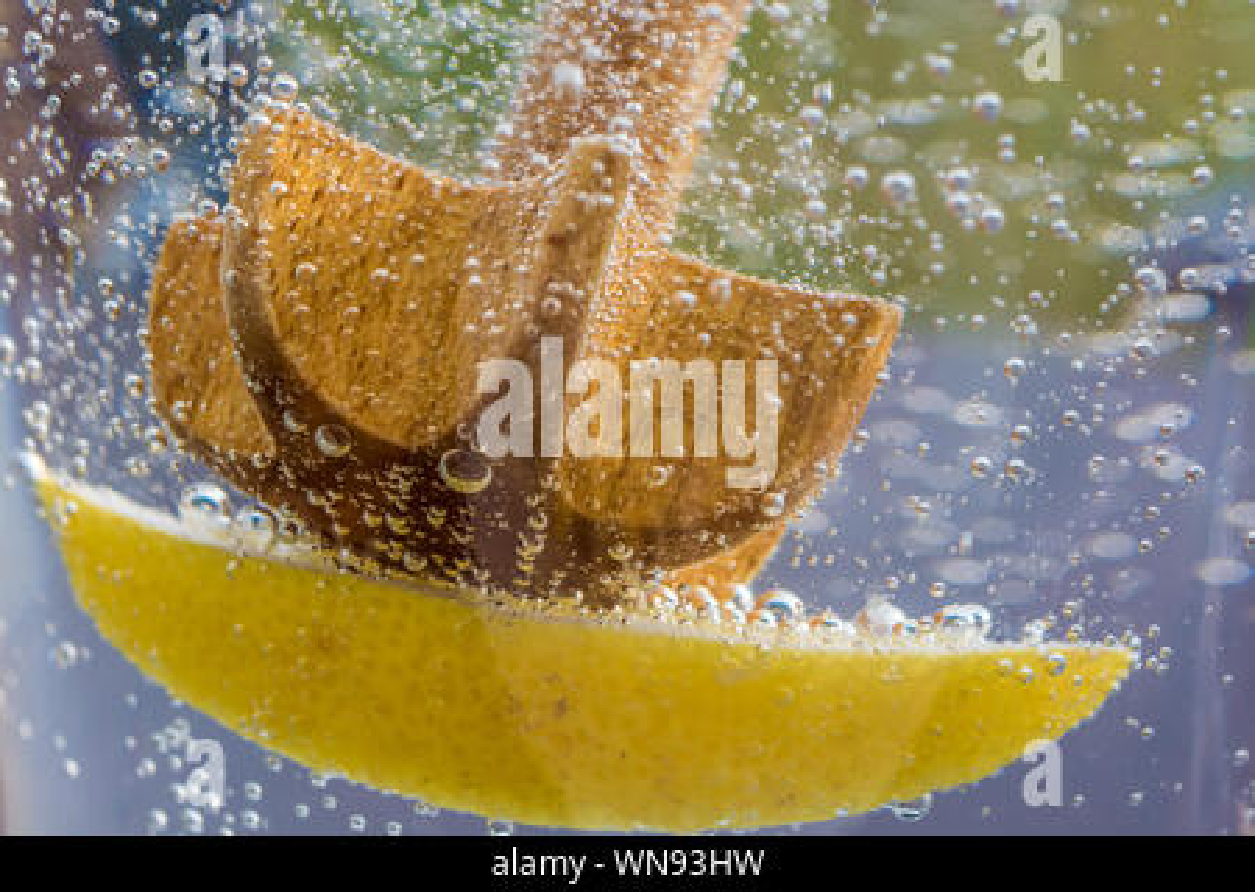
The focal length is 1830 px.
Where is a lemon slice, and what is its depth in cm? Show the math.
Pixel: (556, 687)
Edges: (87, 611), (1091, 712)
Size in pixels = sqrt((1091 - 87)**2 + (712 - 611)**2) = 1009 px
Actual size ~ 5.2 cm
Depth = focal length * actual size / size in pixels = 1830 * 5.2 / 1009 = 9.4 cm
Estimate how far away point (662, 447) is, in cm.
8.9
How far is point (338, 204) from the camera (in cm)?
9.0
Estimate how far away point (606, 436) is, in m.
0.089
